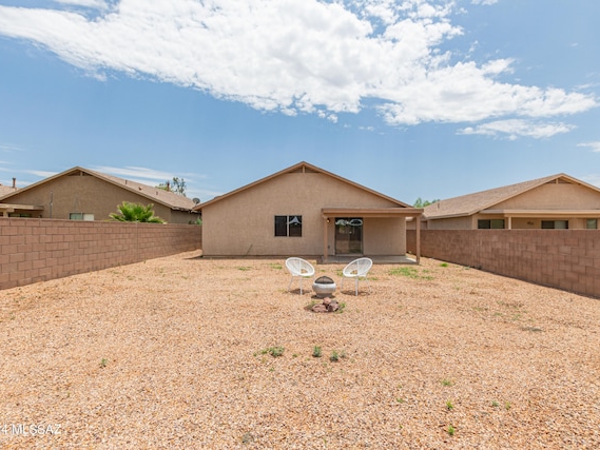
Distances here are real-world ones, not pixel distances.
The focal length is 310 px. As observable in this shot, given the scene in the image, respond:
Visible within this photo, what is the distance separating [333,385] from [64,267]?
1038cm

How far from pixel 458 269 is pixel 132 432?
1345 cm

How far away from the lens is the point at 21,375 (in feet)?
12.0

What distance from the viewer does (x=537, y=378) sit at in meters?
3.52

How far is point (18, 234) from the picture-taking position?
8.35m

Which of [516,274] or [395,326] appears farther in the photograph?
[516,274]

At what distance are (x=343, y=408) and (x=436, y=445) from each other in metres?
0.86

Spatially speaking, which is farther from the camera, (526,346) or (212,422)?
(526,346)

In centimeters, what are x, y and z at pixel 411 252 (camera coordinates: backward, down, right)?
(-2139, 193, 785)

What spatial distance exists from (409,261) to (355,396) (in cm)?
1317

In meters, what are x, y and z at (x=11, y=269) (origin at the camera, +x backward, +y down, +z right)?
(-8.07, 1.14, -7.41)

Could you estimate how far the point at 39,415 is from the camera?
2895 millimetres

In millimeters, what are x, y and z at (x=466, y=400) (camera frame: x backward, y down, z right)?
(-3084, 1790, 1694)

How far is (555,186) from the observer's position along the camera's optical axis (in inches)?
771

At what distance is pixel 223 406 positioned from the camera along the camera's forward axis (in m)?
3.04

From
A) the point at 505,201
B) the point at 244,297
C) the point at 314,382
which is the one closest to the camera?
the point at 314,382

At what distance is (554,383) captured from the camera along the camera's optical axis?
3416 mm

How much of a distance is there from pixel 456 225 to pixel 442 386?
68.8 ft

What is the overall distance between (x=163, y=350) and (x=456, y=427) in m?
3.76

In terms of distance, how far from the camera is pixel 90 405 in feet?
10.0

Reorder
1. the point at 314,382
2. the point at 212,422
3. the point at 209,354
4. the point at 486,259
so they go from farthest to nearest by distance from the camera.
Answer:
1. the point at 486,259
2. the point at 209,354
3. the point at 314,382
4. the point at 212,422

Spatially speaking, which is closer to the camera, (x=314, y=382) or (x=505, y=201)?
(x=314, y=382)

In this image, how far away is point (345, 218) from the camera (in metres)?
17.9
